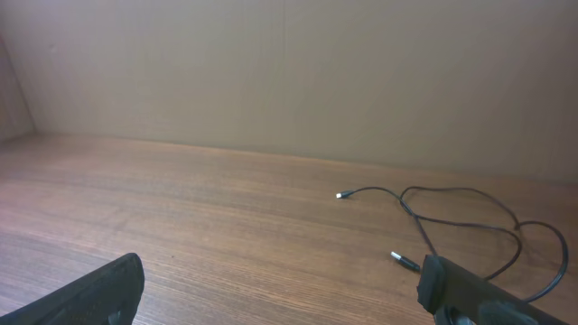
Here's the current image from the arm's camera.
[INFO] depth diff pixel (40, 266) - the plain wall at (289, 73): -24.2 centimeters
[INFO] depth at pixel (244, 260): 36.8 centimeters
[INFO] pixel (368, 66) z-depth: 55.6 centimeters
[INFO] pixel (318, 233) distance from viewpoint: 41.3 centimeters
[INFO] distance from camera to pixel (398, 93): 55.9 centimeters
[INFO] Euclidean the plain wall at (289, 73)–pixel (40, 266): 50.8 centimeters
